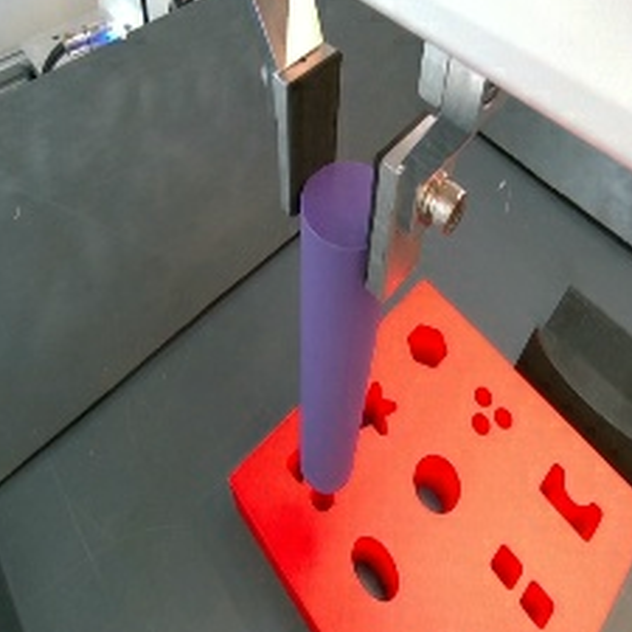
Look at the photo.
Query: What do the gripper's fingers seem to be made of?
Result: Metal
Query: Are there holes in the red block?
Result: Yes, the red block has several holes of different shapes.
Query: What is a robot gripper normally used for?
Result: It is used for grasping, holding and moving objects.
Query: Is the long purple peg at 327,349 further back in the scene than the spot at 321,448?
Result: nope
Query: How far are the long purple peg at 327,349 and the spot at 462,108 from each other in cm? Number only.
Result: 9.4
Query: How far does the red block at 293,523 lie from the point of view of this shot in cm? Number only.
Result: 31.4
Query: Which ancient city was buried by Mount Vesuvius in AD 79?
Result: Pompeii was buried when Mount Vesuvius erupted in AD 79.
